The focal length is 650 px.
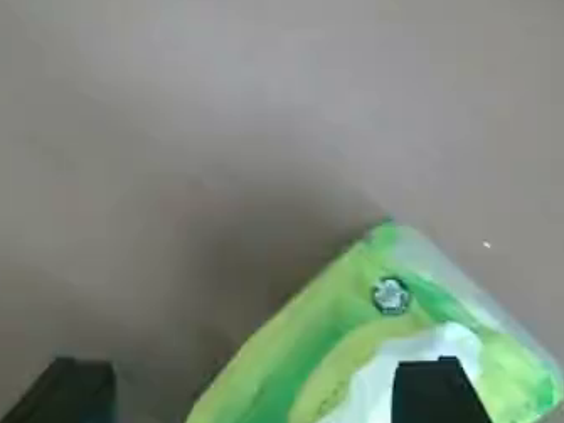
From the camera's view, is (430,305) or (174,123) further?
(174,123)

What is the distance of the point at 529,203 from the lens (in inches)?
11.91

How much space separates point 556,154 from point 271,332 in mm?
156

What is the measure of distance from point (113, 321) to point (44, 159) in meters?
0.082

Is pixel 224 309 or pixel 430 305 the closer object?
pixel 430 305

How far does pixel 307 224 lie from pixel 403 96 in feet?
0.244

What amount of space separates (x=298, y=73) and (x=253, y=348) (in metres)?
0.124

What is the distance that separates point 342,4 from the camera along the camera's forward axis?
29.6 cm

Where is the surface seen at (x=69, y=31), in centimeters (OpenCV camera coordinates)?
(-9.8, -8.3, 29.8)

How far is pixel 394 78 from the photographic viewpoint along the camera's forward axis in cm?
29.8

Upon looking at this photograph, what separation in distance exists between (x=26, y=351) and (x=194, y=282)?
0.085m

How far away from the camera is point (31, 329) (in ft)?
1.019

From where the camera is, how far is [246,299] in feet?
1.011

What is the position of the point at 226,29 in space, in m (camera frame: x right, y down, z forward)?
(-0.026, -0.084, 0.297)

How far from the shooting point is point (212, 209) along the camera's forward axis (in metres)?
0.305

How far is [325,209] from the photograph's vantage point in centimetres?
30.4

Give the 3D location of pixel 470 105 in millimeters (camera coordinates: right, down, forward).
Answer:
(88, -50, 299)

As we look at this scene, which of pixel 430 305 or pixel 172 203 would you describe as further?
pixel 172 203

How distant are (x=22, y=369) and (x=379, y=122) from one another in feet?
0.666

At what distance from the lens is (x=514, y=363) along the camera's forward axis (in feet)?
0.816

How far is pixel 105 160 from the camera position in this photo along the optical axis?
30.3 centimetres
